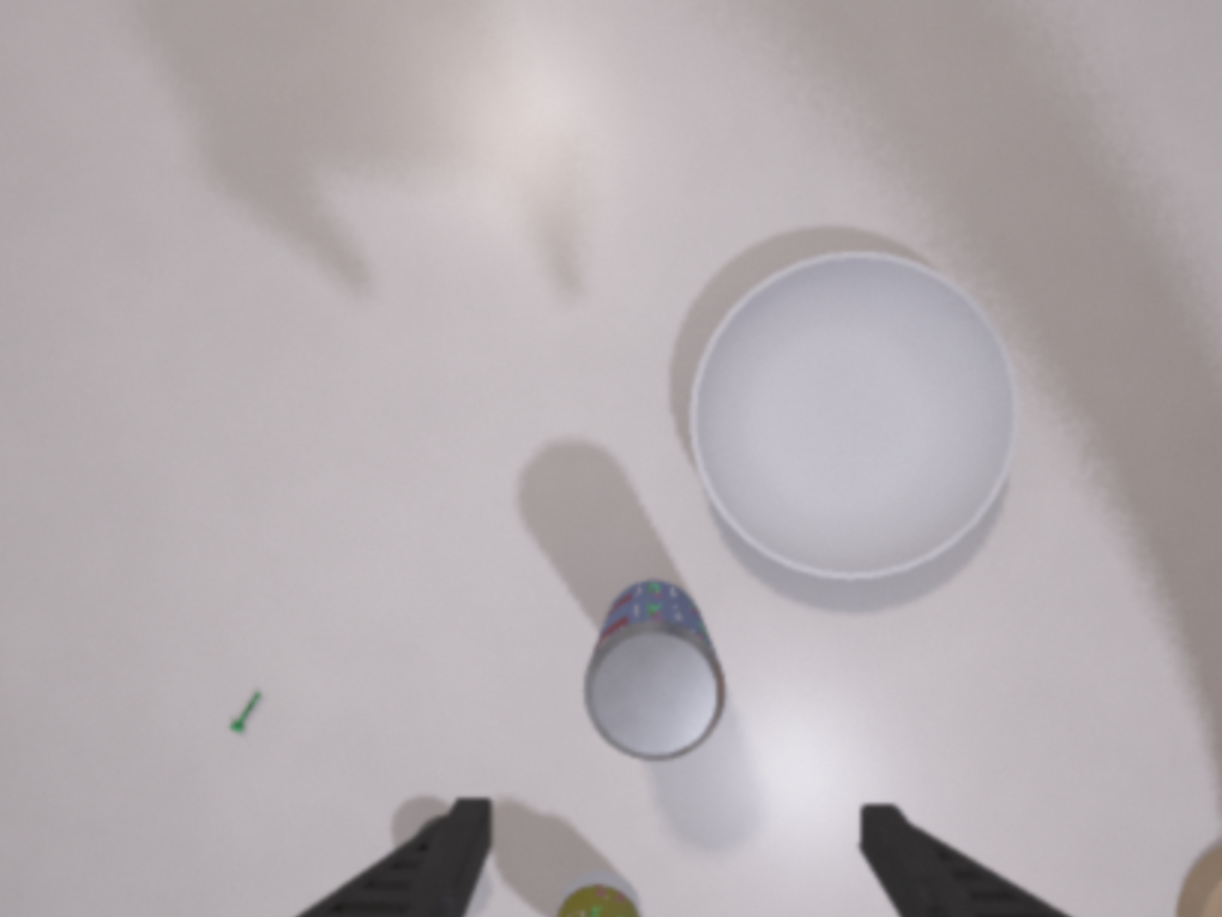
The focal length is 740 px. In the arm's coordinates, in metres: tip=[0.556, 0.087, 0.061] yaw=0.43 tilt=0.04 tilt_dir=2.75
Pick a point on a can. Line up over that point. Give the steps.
Can: at (654, 675)
Spot straight below the gripper: (664, 670)
Gap right in the picture ~ -0.004 m
Gap up in the picture ~ -0.002 m
Picture right, in the arm's axes = (cos(yaw), sin(yaw)) = (cos(0.43), sin(0.43)) = (0.909, 0.417)
Picture up, in the arm's axes = (-sin(yaw), cos(yaw)) = (-0.417, 0.909)
Move = gap right * picture right + gap up * picture up = -0.004 * (0.909, 0.417) + (-0.002) * (-0.417, 0.909) = (-0.003, -0.003) m
Target = tip + move = (0.556, 0.087) + (-0.003, -0.003) = (0.553, 0.084) m
Length of the move = sqrt((-0.003)**2 + (-0.003)**2) = 0.004 m
Already lined up (within 0.02 m)? 0.004 < 0.02, so yes
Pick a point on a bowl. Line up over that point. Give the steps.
Bowl: at (855, 415)
Spot straight below the gripper: (664, 670)
Gap right in the picture ~ 0.100 m
Gap up in the picture ~ 0.106 m
Picture right, in the arm's axes = (cos(yaw), sin(yaw)) = (cos(0.43), sin(0.43)) = (0.909, 0.417)
Picture up, in the arm's axes = (-sin(yaw), cos(yaw)) = (-0.417, 0.909)
Move = gap right * picture right + gap up * picture up = 0.100 * (0.909, 0.417) + 0.106 * (-0.417, 0.909) = (0.047, 0.138) m
Target = tip + move = (0.556, 0.087) + (0.047, 0.138) = (0.603, 0.225) m
Length of the move = sqrt(0.047**2 + 0.138**2) = 0.146 m
Already lined up (within 0.02 m)? 0.146 >= 0.02, so no
